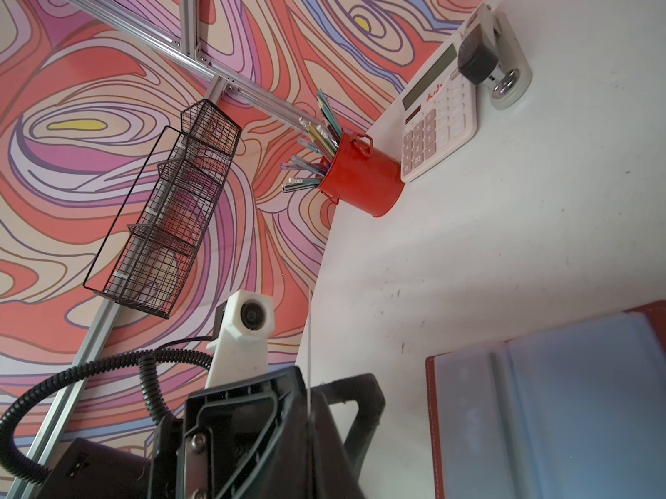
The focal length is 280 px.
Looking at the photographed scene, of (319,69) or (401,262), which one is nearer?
(401,262)

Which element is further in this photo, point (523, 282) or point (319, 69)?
point (319, 69)

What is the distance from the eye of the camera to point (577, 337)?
0.575 ft

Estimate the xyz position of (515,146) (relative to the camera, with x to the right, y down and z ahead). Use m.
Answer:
(0.168, -0.090, 0.278)

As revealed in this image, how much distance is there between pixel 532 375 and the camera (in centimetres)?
18.9

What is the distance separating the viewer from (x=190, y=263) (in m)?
0.553

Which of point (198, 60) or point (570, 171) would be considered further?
point (198, 60)

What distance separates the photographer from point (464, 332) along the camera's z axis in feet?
0.830

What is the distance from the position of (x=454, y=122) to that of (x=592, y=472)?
12.44 inches

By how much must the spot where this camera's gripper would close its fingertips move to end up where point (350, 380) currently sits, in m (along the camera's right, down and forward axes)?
(0.017, 0.016, 0.060)

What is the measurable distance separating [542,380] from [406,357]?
134mm

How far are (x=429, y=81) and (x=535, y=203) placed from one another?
0.255 meters

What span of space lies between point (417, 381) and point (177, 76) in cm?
78.8

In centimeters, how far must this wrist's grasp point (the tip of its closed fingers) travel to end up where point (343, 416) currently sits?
27.9

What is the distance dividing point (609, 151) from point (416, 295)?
0.187m

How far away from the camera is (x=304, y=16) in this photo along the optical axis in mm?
547

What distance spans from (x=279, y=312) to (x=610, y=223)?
56.4cm

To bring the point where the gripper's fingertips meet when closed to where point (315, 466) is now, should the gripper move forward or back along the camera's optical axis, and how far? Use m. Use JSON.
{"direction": "back", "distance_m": 0.030}

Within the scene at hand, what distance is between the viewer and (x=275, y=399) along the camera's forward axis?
12.4cm

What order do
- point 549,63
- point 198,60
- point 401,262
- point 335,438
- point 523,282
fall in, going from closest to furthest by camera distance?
point 335,438, point 523,282, point 549,63, point 401,262, point 198,60

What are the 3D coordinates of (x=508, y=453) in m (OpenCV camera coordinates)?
(0.107, 0.118, 0.184)

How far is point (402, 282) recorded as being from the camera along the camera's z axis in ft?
1.163

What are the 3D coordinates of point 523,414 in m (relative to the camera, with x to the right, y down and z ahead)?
(0.116, 0.095, 0.185)

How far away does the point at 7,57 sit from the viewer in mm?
502

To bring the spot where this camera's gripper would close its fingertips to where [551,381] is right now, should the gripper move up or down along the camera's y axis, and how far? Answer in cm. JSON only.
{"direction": "down", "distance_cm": 2.3}

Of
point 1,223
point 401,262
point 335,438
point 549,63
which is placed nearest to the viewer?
point 335,438

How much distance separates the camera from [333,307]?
1.685ft
